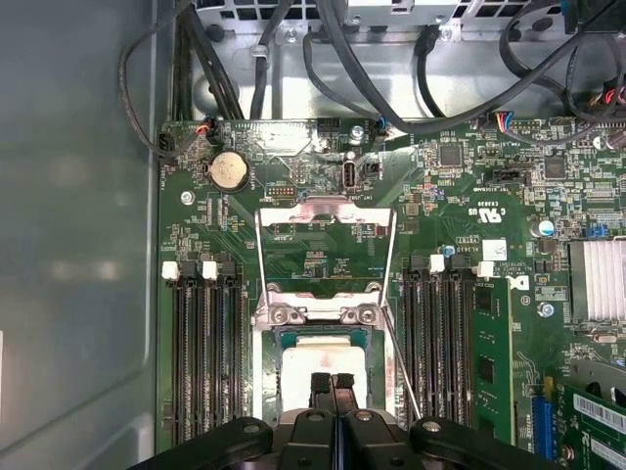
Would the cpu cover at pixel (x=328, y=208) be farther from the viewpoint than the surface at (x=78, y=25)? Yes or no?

Yes.

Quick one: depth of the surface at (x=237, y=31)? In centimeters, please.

23.8 cm.

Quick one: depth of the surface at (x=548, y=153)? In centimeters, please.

21.5 cm.

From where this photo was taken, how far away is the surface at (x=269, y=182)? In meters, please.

0.215 m.

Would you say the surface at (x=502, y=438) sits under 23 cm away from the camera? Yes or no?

Yes.

